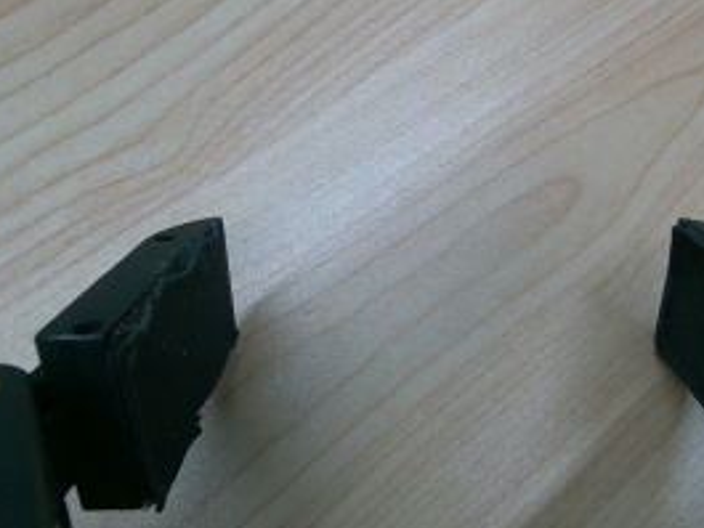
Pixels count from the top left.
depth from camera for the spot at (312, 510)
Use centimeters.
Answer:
9.8 cm from the camera.
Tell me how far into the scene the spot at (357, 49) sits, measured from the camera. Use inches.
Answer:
Somewhere near 5.4 in.
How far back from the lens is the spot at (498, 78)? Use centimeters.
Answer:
The spot at (498, 78) sits about 13.1 cm away.
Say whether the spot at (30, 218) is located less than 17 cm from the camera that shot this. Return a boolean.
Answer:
true
